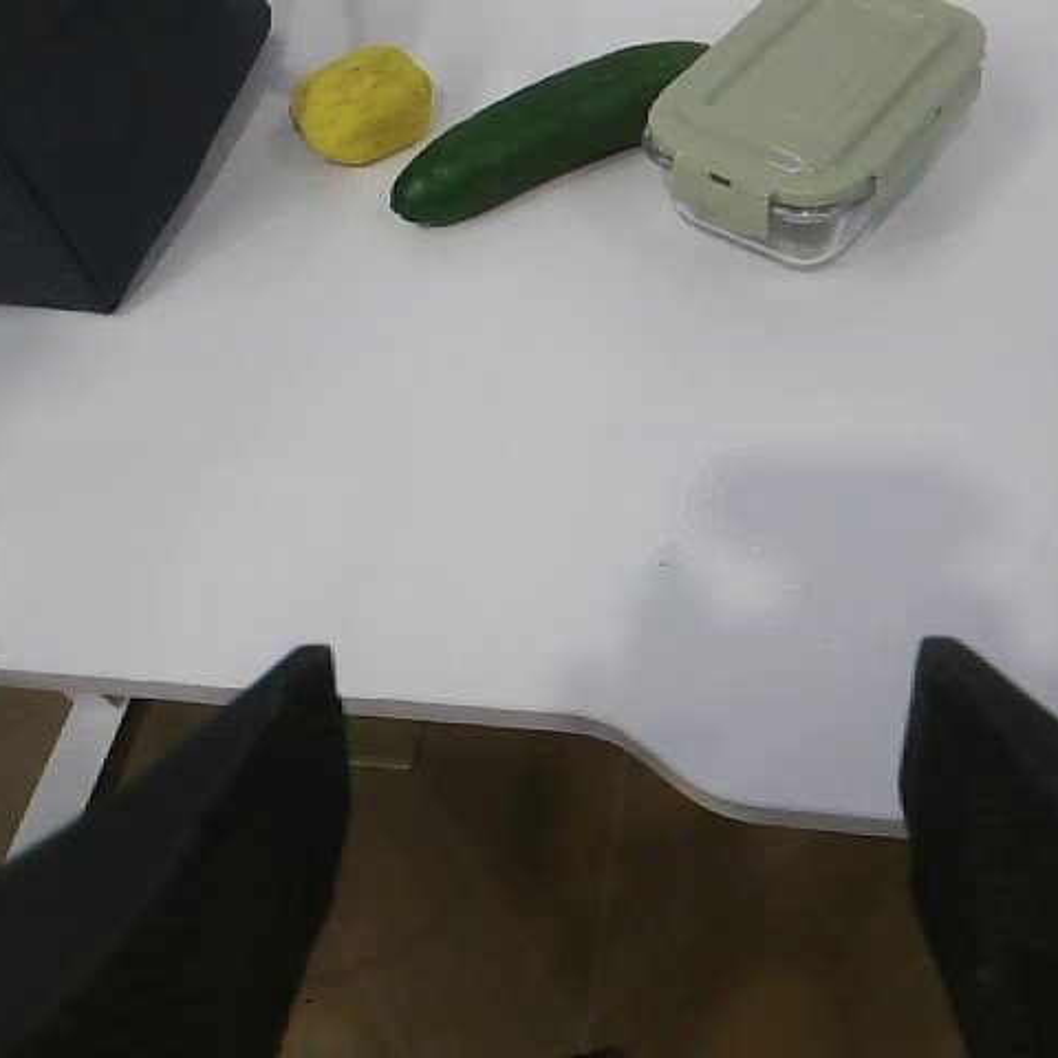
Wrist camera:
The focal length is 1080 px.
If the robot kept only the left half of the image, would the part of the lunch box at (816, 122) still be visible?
No.

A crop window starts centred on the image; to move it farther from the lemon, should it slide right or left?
Right.

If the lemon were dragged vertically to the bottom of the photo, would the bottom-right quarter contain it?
No.

